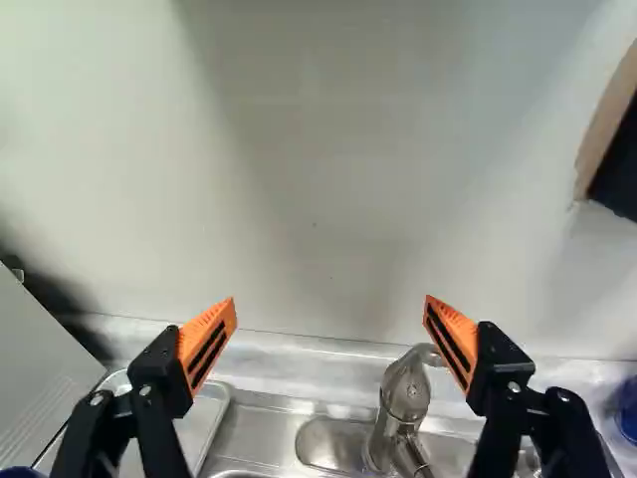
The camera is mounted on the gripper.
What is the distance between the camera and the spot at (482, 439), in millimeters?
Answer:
85 mm
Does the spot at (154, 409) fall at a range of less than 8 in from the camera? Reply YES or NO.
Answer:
YES
